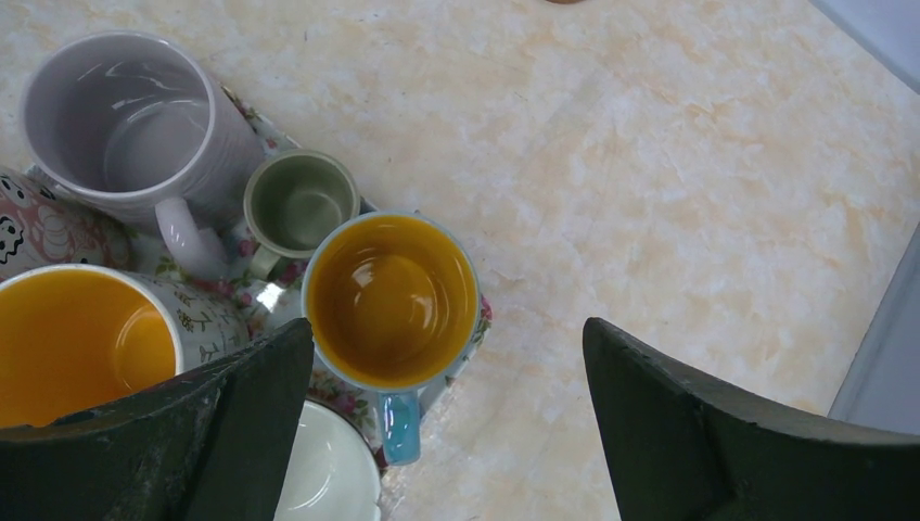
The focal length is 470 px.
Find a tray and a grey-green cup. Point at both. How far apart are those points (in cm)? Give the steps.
Tray: at (266, 301), depth ≈ 31.6 cm
Grey-green cup: at (302, 198), depth ≈ 31.5 cm
Offset across the image ≈ 7.4 cm
Depth offset = 31.6 - 31.5 = 0.1 cm
Straight-line distance = √(offset across the image² + depth offset²) = √(7.4² + 0.1²) = 7.4 cm
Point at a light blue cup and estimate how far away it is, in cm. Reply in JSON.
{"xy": [397, 411], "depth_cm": 22.1}
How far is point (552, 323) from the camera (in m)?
0.36
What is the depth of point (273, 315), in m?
0.32
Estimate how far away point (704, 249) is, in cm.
38.9
